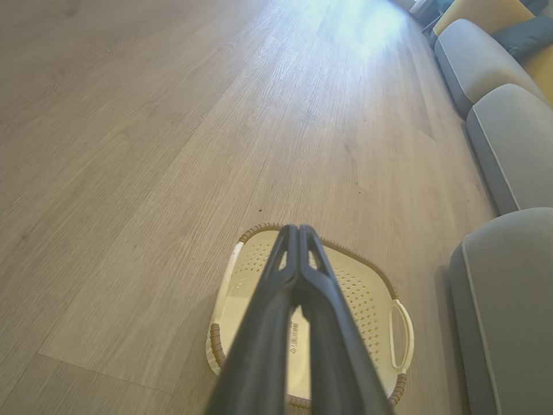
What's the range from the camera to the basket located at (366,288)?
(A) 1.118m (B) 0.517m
(B) 0.517m
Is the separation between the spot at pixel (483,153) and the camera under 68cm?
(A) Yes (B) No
(B) No
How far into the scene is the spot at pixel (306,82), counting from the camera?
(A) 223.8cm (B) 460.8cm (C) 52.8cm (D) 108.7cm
(D) 108.7cm
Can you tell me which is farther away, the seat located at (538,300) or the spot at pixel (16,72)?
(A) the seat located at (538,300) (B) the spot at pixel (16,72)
(B) the spot at pixel (16,72)
